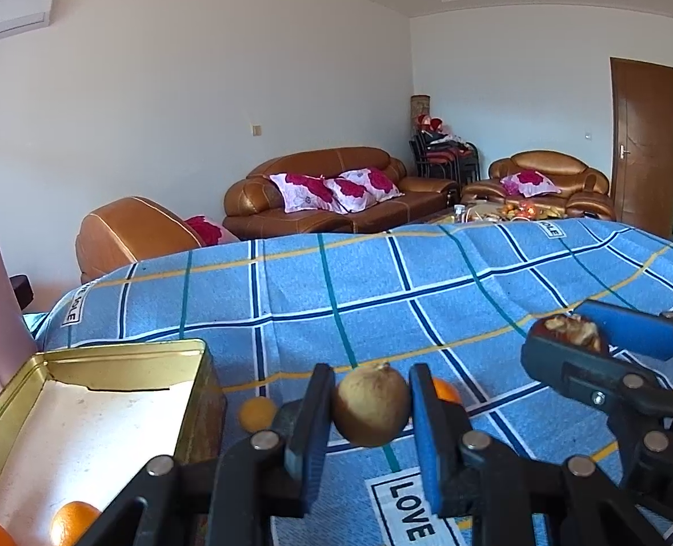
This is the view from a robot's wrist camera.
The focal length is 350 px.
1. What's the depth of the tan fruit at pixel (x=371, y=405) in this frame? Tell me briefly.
Its depth is about 0.10 m.
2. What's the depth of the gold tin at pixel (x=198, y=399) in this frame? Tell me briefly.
Its depth is about 0.19 m.
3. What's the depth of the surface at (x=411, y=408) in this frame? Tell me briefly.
Its depth is about 0.10 m.
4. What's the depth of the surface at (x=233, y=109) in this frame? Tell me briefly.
Its depth is about 2.51 m.
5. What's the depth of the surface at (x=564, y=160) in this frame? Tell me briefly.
Its depth is about 2.98 m.
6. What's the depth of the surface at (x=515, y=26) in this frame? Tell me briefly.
Its depth is about 3.02 m.
